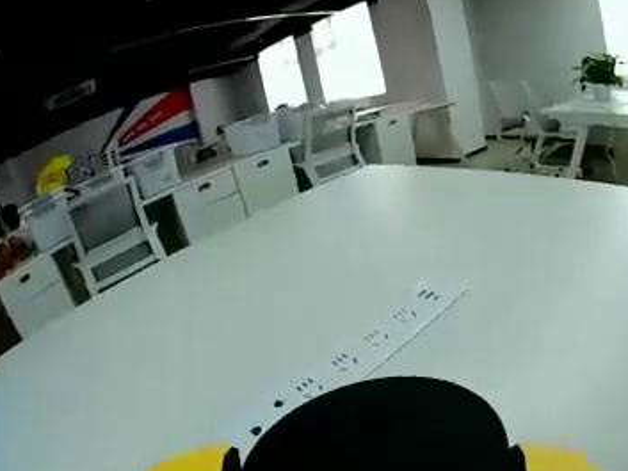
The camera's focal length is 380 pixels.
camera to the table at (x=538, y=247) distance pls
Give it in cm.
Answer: 42.3 cm
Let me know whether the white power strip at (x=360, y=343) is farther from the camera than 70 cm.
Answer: no
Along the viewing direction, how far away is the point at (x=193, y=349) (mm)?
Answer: 423 mm
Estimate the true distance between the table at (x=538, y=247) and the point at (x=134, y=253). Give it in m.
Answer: 2.018 m
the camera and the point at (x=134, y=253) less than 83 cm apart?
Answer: no
